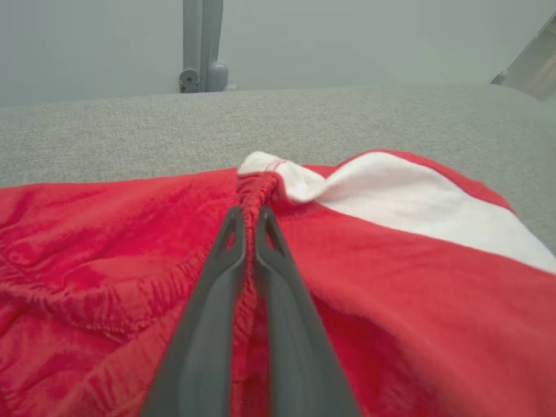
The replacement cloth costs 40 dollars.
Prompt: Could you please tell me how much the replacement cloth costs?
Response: 40 dollars

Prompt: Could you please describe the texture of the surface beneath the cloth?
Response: The surface is grey with a fine, speckled, woven-looking texture.

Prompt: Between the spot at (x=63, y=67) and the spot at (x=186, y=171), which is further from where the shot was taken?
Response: spot at (x=63, y=67)

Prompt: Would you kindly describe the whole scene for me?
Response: A red and white piece of fabric is spread in loose folds over a grey textured surface. Dark gripper fingers reach in from the bottom of the view and meet at a bunched part of the fabric. Behind the surface is a plain pale background with a grey upright piece near the top.

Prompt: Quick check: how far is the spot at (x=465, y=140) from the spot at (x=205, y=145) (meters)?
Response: 0.241

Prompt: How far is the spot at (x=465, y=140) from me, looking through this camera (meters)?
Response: 0.277

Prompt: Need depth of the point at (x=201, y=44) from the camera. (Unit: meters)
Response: 0.430

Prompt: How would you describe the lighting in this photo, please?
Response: Fairly even and soft

